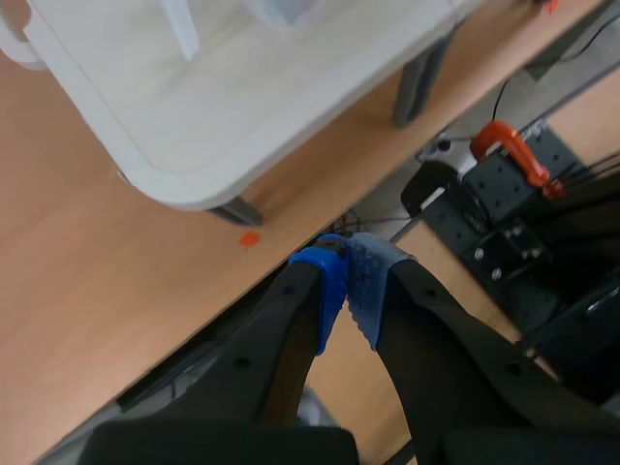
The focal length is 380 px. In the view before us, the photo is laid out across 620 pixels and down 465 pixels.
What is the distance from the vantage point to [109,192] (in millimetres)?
531

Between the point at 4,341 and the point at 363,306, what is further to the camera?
the point at 4,341

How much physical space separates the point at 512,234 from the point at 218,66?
0.35m

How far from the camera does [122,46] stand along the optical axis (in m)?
0.29

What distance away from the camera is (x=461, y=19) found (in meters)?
0.30

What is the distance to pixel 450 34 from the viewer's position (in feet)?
1.05

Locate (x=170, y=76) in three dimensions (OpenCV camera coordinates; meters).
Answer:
(-0.109, -0.126, 0.291)

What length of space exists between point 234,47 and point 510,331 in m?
0.42

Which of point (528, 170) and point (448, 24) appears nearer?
point (448, 24)

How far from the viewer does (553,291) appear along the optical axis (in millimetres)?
439

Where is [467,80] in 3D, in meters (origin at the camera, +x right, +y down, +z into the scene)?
(0.203, -0.210, 0.499)

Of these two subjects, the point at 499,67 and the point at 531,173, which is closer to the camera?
the point at 531,173

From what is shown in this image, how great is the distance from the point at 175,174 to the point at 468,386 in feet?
0.84

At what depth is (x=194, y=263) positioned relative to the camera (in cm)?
50.7

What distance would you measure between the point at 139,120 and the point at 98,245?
306 mm

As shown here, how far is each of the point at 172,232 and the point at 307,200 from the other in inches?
7.38

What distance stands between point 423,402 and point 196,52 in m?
0.30

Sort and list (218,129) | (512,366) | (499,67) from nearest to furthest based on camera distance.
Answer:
(512,366) < (218,129) < (499,67)

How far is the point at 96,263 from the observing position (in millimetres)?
520

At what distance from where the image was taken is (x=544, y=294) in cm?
44.0

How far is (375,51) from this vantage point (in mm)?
279

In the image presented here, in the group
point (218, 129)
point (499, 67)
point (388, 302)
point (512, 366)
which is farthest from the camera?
point (499, 67)

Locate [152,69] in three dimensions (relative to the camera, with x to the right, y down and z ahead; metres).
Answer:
(-0.124, -0.132, 0.291)
